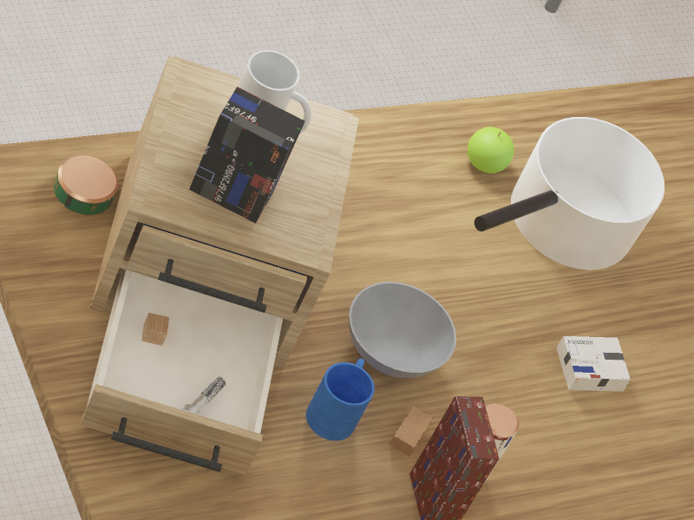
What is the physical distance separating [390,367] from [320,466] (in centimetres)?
17.3

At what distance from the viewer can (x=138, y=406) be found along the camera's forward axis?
322.7 cm

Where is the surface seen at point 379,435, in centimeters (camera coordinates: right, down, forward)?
(4.4, 23.6, 343.5)

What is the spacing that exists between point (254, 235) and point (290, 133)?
6.15 inches

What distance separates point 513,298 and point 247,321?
426mm

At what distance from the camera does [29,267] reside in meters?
3.428

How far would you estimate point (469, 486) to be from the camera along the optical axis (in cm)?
327.7

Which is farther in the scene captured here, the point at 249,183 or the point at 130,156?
the point at 130,156

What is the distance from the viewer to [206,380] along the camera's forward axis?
3.376 meters

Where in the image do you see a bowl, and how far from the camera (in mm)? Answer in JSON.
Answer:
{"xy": [401, 329], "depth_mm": 3556}

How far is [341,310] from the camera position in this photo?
11.652 feet

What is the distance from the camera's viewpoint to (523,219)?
12.272 ft

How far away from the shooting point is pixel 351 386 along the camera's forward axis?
134.48 inches

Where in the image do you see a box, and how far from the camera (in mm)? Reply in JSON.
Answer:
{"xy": [592, 363], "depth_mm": 3595}

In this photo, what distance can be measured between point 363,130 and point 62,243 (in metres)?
0.543

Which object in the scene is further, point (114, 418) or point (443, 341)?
point (443, 341)

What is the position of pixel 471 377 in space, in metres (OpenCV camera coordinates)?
(0.173, 0.163, 3.549)

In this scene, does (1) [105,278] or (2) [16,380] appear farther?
(2) [16,380]

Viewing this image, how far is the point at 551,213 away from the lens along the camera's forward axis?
3685mm
